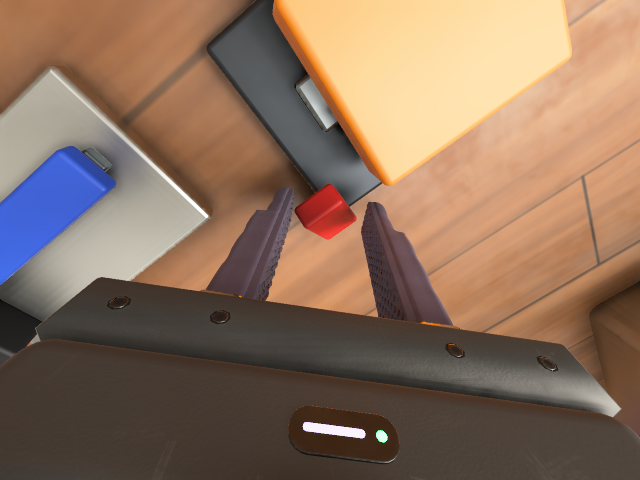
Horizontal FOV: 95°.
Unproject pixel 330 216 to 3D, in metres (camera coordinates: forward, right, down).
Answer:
(0.188, 0.007, -0.015)

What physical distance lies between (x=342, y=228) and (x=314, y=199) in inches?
1.96

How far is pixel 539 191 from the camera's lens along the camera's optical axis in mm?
273

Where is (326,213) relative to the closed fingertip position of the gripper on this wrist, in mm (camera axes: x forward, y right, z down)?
(-25, -2, 4)

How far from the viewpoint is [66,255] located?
0.693ft

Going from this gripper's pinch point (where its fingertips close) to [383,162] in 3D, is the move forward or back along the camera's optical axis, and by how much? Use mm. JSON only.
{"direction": "back", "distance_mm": 40}

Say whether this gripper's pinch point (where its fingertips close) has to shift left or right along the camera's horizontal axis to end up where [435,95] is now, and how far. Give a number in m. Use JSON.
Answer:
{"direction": "right", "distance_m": 0.054}

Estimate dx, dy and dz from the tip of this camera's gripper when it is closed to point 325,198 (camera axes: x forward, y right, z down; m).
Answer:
(-0.024, -0.003, -0.006)

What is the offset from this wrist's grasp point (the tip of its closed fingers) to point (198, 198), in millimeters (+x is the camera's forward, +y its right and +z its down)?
(8, -95, -10)

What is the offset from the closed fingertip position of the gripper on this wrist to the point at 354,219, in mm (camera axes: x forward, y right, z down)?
(17, 20, 5)

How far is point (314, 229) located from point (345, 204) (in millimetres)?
26

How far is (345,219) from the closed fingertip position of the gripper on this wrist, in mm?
14

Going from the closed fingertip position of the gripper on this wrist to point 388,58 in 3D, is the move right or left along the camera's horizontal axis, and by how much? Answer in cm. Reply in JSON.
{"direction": "right", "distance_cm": 2.7}

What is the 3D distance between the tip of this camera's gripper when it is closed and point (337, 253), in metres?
0.07

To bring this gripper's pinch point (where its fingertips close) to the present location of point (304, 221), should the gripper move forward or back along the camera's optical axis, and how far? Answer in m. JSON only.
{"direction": "back", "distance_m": 0.023}

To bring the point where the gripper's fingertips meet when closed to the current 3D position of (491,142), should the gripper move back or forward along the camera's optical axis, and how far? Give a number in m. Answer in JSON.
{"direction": "forward", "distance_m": 0.034}

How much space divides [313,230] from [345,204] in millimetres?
27

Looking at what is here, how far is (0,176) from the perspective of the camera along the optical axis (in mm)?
181

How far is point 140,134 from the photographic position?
19.7 centimetres

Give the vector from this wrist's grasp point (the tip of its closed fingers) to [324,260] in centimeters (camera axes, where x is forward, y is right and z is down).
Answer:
(6.2, -0.2, 3.9)
